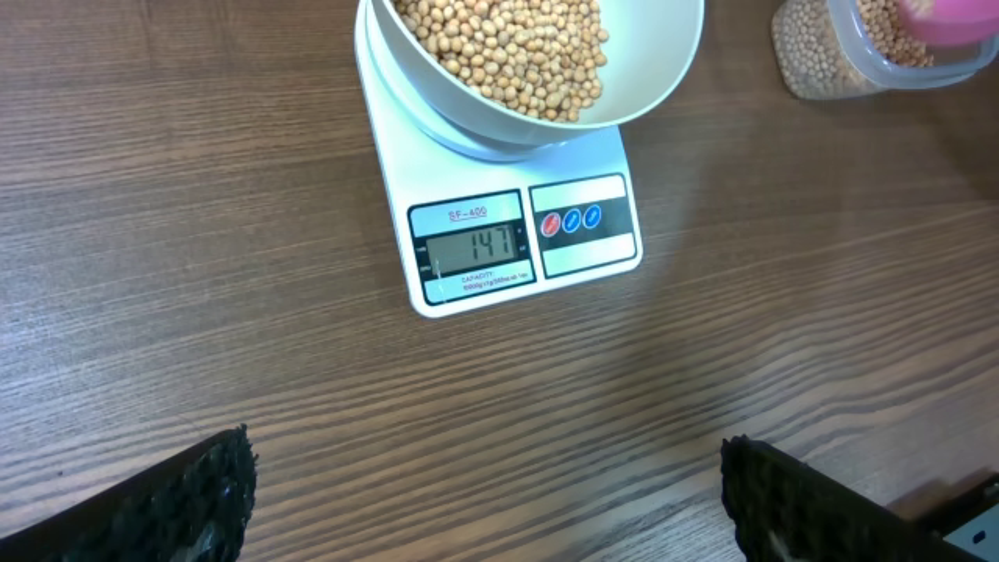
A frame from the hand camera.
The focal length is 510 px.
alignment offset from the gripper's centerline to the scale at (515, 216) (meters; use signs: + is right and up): [0.008, -0.023]
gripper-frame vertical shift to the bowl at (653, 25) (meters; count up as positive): 0.077
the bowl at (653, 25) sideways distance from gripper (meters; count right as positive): 0.082
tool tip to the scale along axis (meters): 0.210
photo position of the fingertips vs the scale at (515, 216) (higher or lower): lower
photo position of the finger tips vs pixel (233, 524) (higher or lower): higher
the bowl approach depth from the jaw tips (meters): 0.238
